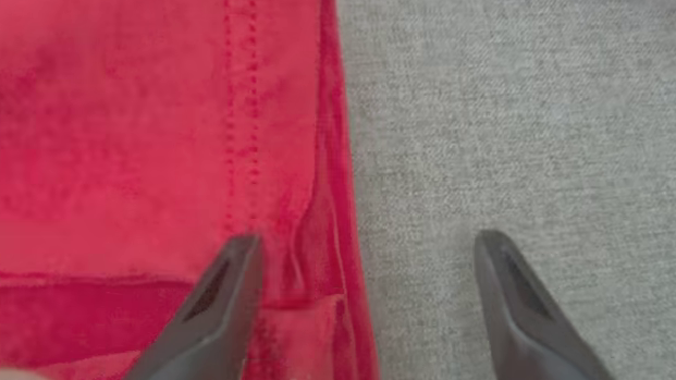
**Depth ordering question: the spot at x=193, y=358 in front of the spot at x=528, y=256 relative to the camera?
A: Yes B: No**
A

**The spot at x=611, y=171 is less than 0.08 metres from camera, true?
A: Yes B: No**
B

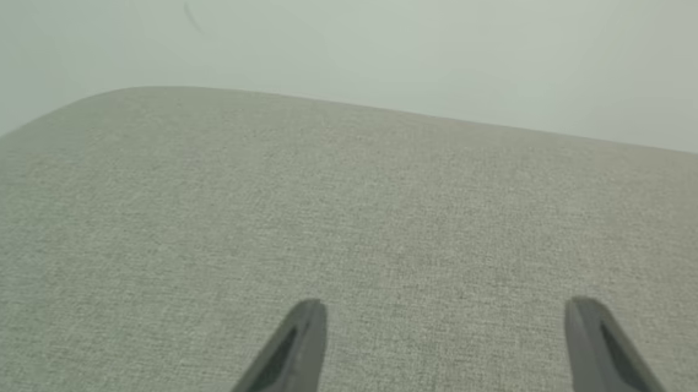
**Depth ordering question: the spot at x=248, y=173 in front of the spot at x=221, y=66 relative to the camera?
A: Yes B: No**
A

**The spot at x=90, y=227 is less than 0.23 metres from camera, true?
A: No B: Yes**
A

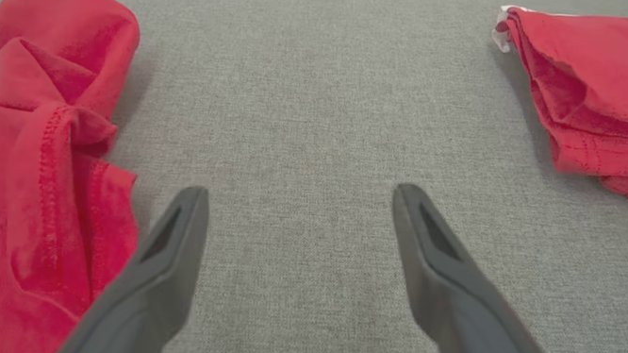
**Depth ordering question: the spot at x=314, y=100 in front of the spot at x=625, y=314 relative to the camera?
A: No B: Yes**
A

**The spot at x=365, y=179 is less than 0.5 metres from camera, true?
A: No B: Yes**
B

